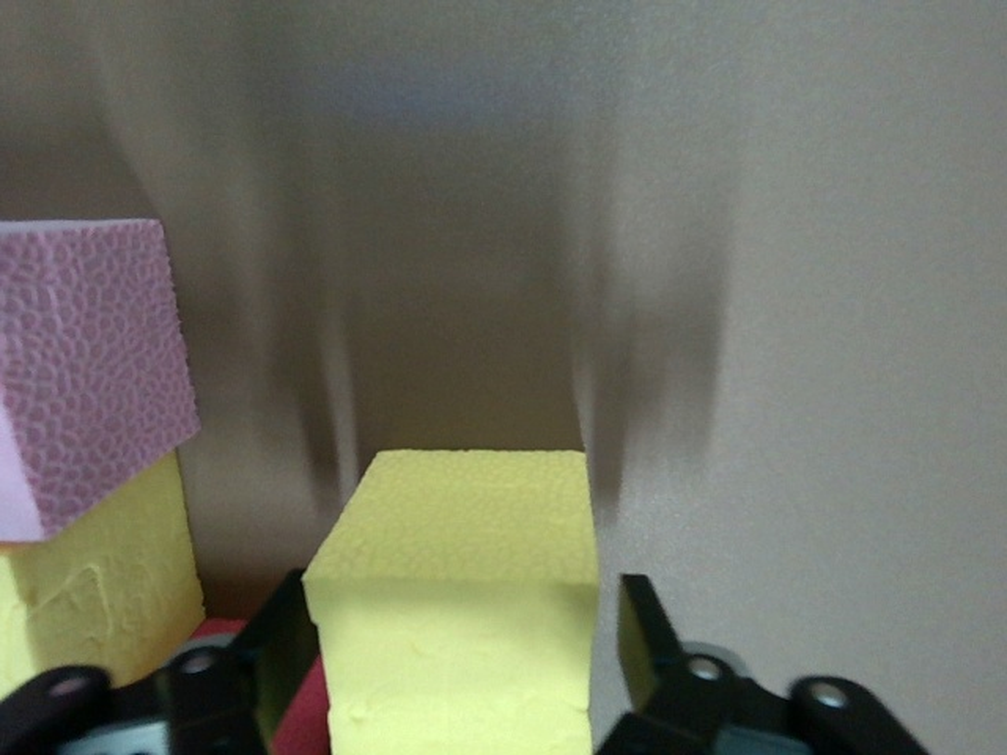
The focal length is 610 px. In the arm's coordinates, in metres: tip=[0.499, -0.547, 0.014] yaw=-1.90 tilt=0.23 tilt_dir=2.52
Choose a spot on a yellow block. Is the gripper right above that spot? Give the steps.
Yellow block: pixel (452, 578)
Spot straight below the gripper: (470, 614)
Offset right in the picture ~ 0.003 m
Offset up in the picture ~ 0.042 m
Picture right, in the arm's axes = (cos(yaw), sin(yaw)) = (cos(-1.90), sin(-1.90)) = (-0.323, -0.946)
Picture up, in the arm's axes = (-sin(yaw), cos(yaw)) = (0.946, -0.323)
Move = offset right * picture right + offset up * picture up = 0.003 * (-0.323, -0.946) + 0.042 * (0.946, -0.323) = (0.039, -0.016) m
Goal = tip + move = (0.499, -0.547) + (0.039, -0.016) = (0.538, -0.563) m
Length of the move = sqrt(0.039**2 + (-0.016)**2) = 0.042 m
Lined up (within 0.02 m)? 0.042 >= 0.02, so no
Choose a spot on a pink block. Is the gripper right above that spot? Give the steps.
Pink block: pixel (96, 389)
Spot straight below the gripper: (470, 614)
Offset right in the picture ~ -0.079 m
Offset up in the picture ~ 0.069 m
Picture right, in the arm's axes = (cos(yaw), sin(yaw)) = (cos(-1.90), sin(-1.90)) = (-0.323, -0.946)
Picture up, in the arm's axes = (-sin(yaw), cos(yaw)) = (0.946, -0.323)
Move = offset right * picture right + offset up * picture up = -0.079 * (-0.323, -0.946) + 0.069 * (0.946, -0.323) = (0.091, 0.052) m
Goal = tip + move = (0.499, -0.547) + (0.091, 0.052) = (0.590, -0.495) m
Length of the move = sqrt(0.091**2 + 0.052**2) = 0.105 m
Lined up (within 0.02 m)? 0.105 >= 0.02, so no
